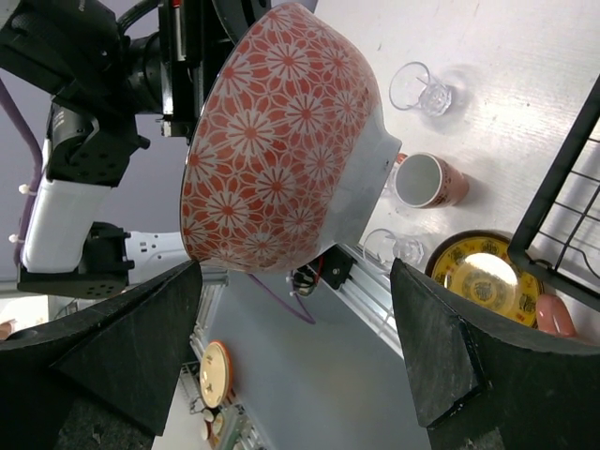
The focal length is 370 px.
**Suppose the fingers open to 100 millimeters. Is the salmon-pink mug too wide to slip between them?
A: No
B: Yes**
A

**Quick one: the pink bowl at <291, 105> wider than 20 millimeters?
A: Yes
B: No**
A

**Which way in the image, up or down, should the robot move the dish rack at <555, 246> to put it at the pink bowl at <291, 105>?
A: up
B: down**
A

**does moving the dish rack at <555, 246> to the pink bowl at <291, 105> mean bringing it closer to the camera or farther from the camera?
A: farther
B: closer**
B

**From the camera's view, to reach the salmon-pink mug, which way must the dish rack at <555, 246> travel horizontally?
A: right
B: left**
B

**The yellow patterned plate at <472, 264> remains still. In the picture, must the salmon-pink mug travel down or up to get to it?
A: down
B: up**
A

